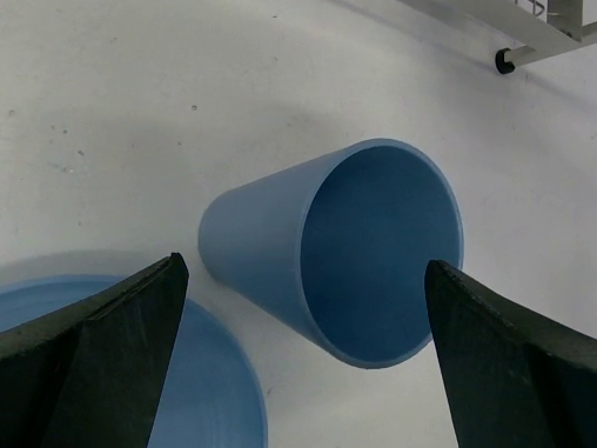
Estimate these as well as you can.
What's nearer the camera in this picture, the spot at x=60, y=72 or the spot at x=282, y=134? Answer: The spot at x=60, y=72
I'm trying to figure out if the spot at x=565, y=373 or the spot at x=478, y=436 is closer to the camera. Which? Answer: The spot at x=565, y=373
is the camera less than 11 centimetres away from the spot at x=140, y=1
Yes or no? Answer: No
Which sits further from the lens, the spot at x=562, y=100 or the spot at x=123, y=262? Answer: The spot at x=562, y=100
